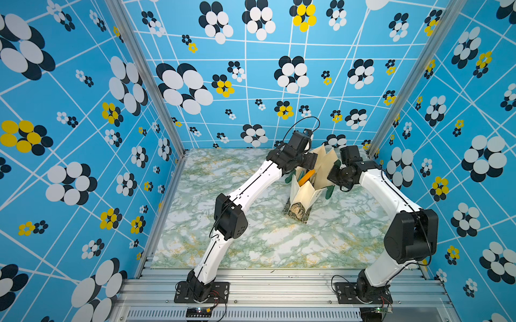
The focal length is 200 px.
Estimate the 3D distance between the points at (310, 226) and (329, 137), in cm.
56.7
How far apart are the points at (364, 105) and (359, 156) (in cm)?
45.4
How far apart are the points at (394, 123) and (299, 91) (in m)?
0.540
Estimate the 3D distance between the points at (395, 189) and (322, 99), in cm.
62.1
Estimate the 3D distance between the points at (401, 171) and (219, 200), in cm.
93.8
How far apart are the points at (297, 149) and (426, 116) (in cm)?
63.2
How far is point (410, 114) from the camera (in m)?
0.954
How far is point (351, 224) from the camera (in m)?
0.933
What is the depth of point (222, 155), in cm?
121.9
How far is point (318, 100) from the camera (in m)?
1.009
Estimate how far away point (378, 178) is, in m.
0.582
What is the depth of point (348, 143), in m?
1.231
